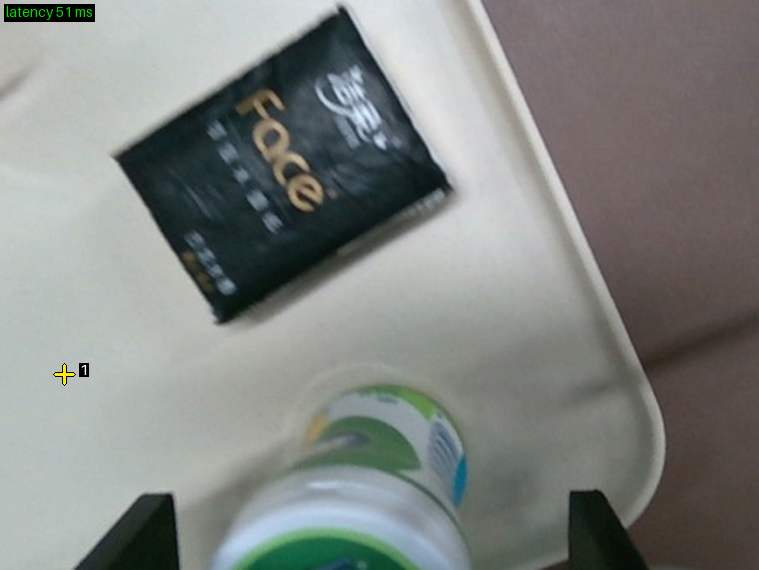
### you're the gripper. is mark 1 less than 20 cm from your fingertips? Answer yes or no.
Yes.

